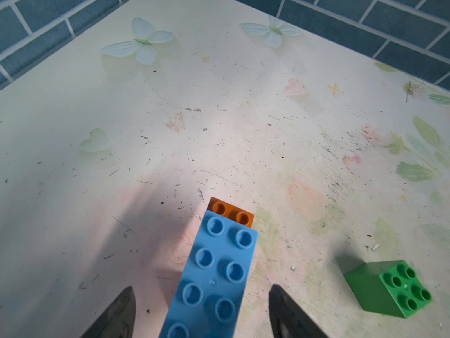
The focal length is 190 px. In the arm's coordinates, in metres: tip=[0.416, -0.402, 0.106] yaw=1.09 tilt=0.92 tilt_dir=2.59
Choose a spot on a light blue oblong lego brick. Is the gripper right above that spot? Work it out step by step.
Light blue oblong lego brick: pixel (215, 278)
Spot straight below the gripper: (202, 288)
Error right in the image ~ 0.005 m
Error up in the image ~ 0.004 m
Image right, in the arm's axes = (cos(yaw), sin(yaw)) = (cos(1.09), sin(1.09)) = (0.462, 0.887)
Image up, in the arm's axes = (-sin(yaw), cos(yaw)) = (-0.887, 0.462)
Move = error right * image right + error up * image up = 0.005 * (0.462, 0.887) + 0.004 * (-0.887, 0.462) = (-0.001, 0.006) m
Target = tip + move = (0.416, -0.402) + (-0.001, 0.006) = (0.415, -0.396) m
Distance to move = sqrt((-0.001)**2 + 0.006**2) = 0.006 m
Lined up (within 0.02 m)? 0.006 < 0.02, so yes
